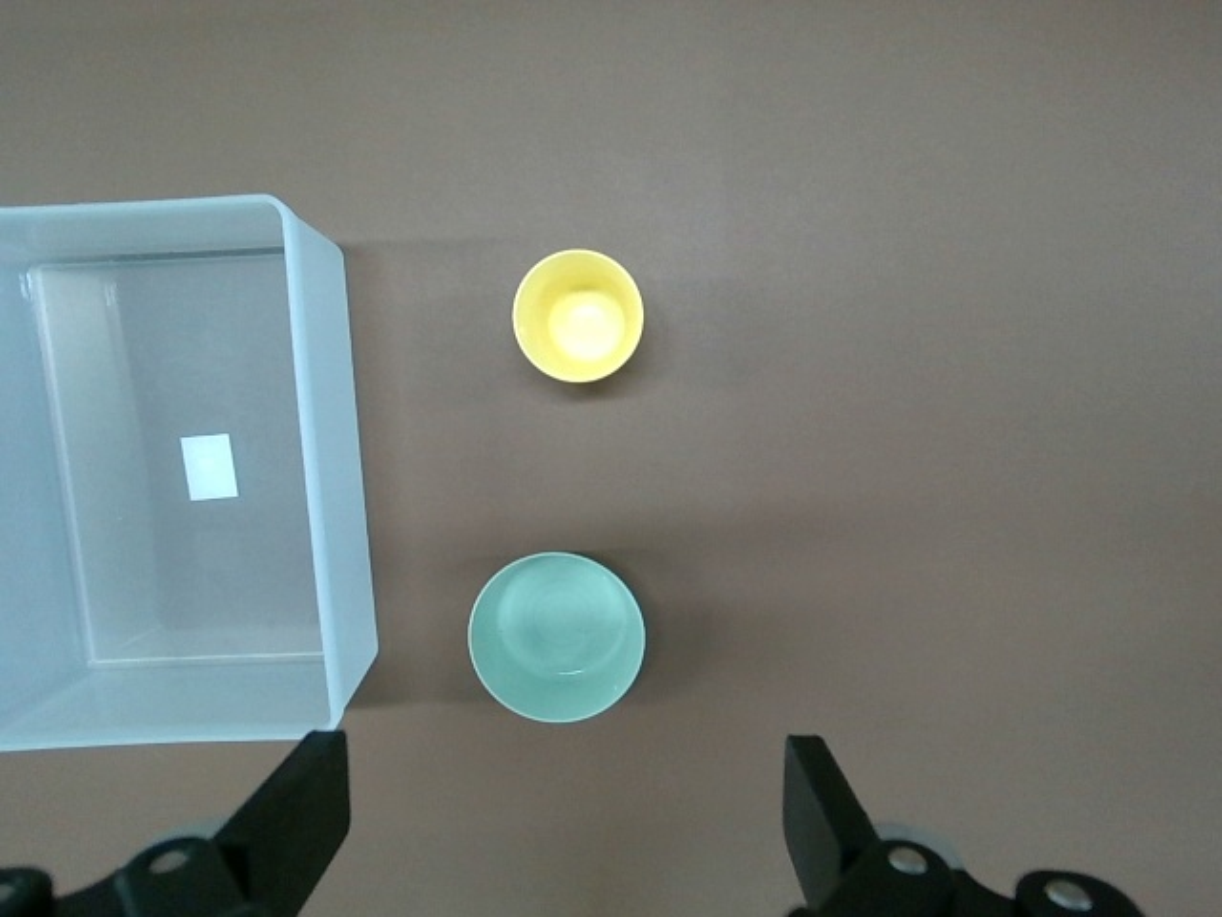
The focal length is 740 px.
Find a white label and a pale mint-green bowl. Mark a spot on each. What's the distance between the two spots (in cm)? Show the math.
White label: at (205, 453), depth ≈ 52.8 cm
Pale mint-green bowl: at (558, 625), depth ≈ 54.4 cm
Offset across the image ≈ 28.2 cm
Depth offset = 54.4 - 52.8 = 1.6 cm
Distance = sqrt(offset across the image^2 + depth offset^2) = sqrt(28.2^2 + 1.6^2) = 28.2 cm
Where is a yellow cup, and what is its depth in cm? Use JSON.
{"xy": [579, 310], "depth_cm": 51.0}
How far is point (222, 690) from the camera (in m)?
0.508
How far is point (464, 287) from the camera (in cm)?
51.1
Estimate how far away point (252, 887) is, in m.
0.112
